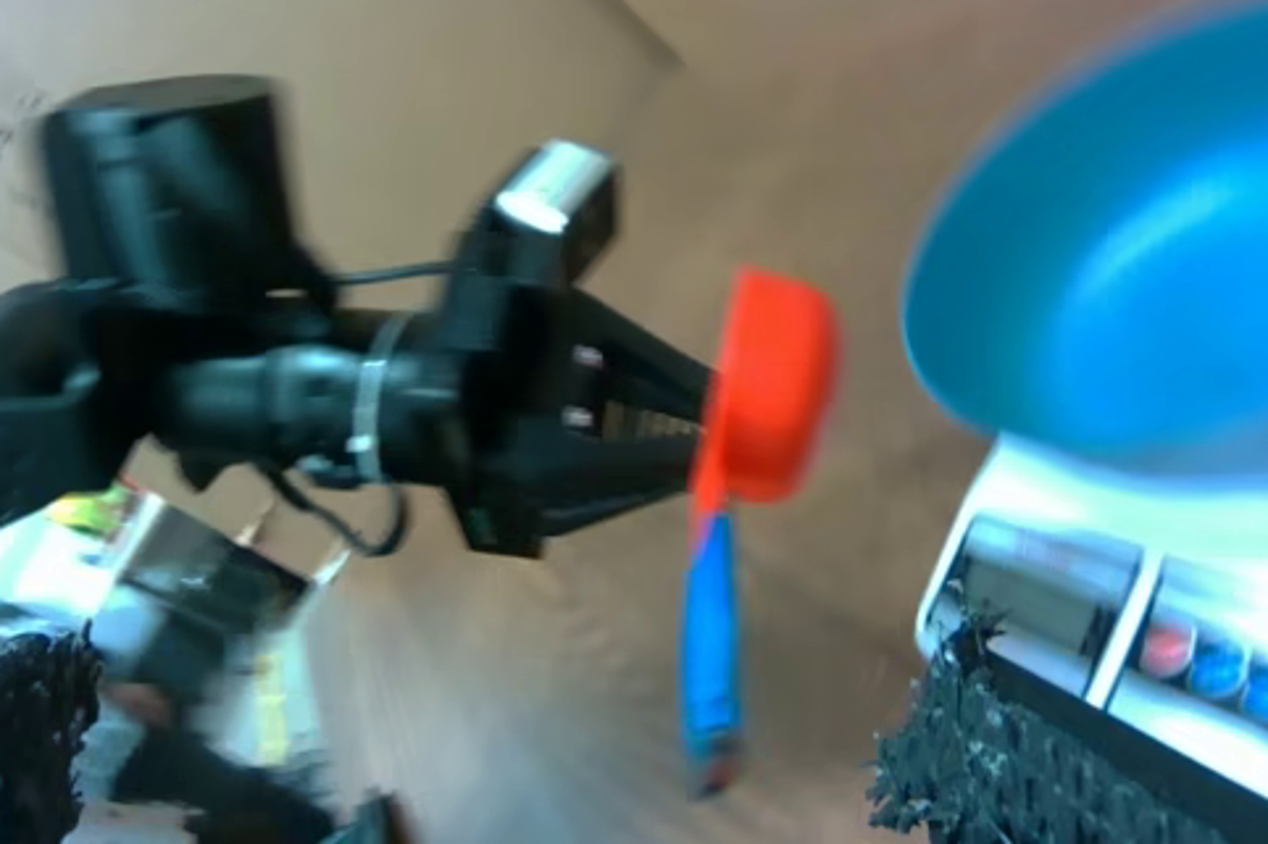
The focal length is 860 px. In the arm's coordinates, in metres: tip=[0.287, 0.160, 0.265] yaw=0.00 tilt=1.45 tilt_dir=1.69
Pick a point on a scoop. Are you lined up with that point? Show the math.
Scoop: at (777, 385)
Going straight down, the gripper lands: below the picture
Gap right in the picture ≈ 0.016 m
Gap up in the picture ≈ 0.112 m
Picture right, in the arm's axes = (cos(yaw), sin(yaw)) = (cos(0.00), sin(0.00)) = (1.000, 0.000)
Picture up, in the arm's axes = (-sin(yaw), cos(yaw)) = (0.000, 1.000)
Move = gap right × picture right + gap up × picture up = 0.016 × (1.000, 0.000) + 0.112 × (0.000, 1.000) = (0.016, 0.112) m
Target = tip + move = (0.287, 0.160) + (0.016, 0.112) = (0.303, 0.272) m
Length of the move = √(0.016² + 0.112²) = 0.113 m
Lined up (within 0.02 m)? 0.113 ≥ 0.02, so no
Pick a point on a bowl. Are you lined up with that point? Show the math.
Bowl: at (1150, 240)
Going straight down, the gripper lands: below the picture
Gap right in the picture ≈ 0.124 m
Gap up in the picture ≈ 0.239 m
Picture right, in the arm's axes = (cos(yaw), sin(yaw)) = (cos(0.00), sin(0.00)) = (1.000, 0.000)
Picture up, in the arm's axes = (-sin(yaw), cos(yaw)) = (0.000, 1.000)
Move = gap right × picture right + gap up × picture up = 0.124 × (1.000, 0.000) + 0.239 × (0.000, 1.000) = (0.124, 0.239) m
Target = tip + move = (0.287, 0.160) + (0.124, 0.239) = (0.411, 0.399) m
Length of the move = √(0.124² + 0.239²) = 0.269 m
Lined up (within 0.02 m)? 0.269 ≥ 0.02, so no
